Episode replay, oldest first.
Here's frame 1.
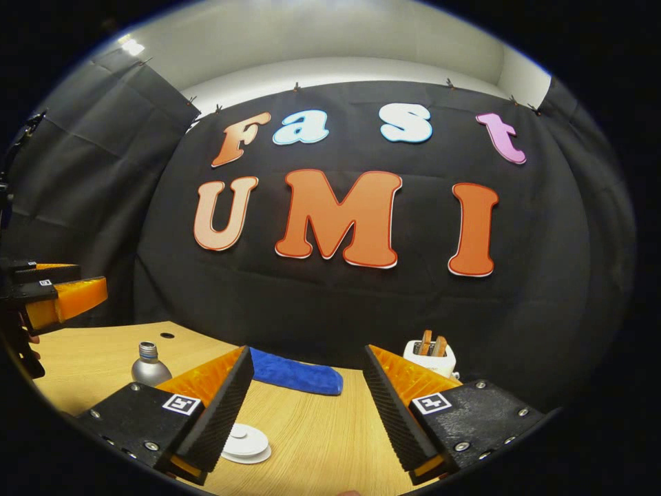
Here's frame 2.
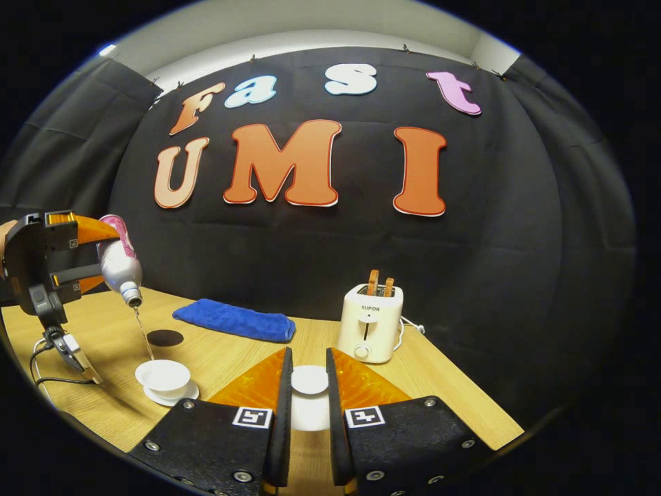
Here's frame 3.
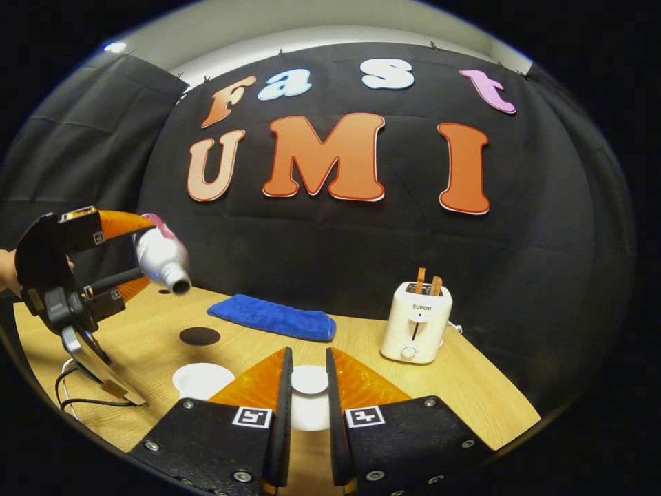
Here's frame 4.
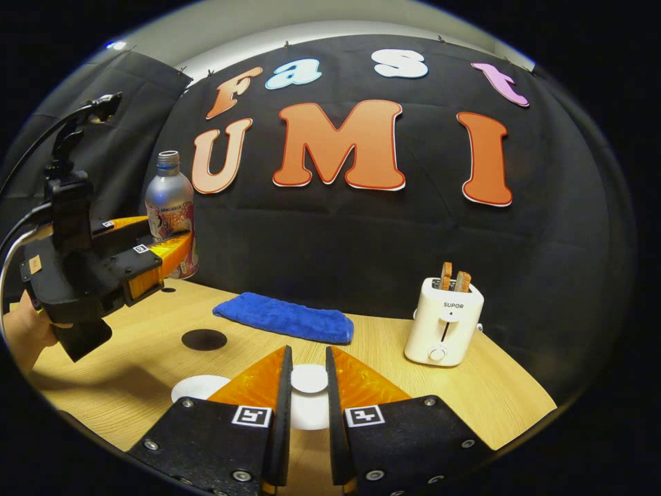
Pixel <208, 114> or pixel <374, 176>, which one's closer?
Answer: Pixel <374, 176> is in front.
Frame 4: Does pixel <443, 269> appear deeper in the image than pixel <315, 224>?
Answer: No.
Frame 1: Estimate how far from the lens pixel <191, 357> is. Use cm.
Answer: 49.0 centimeters or so.
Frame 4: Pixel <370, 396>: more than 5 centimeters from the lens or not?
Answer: Yes.
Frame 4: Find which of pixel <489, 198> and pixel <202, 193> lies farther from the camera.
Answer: Pixel <202, 193>.
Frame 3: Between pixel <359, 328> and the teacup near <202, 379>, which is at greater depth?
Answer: Pixel <359, 328> is more distant.
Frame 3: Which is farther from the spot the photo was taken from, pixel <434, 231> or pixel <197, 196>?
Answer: The more distant is pixel <197, 196>.
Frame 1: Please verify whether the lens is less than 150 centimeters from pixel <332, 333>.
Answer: Yes.
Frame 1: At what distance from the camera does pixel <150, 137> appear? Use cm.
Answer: 78.8 centimeters or so.
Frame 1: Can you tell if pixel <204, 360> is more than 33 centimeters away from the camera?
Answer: Yes.
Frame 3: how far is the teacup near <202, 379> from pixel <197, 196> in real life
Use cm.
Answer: ~79.4 centimeters
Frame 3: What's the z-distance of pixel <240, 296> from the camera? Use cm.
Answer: I'd say 69.2 centimeters.
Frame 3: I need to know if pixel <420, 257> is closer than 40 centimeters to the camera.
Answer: No.
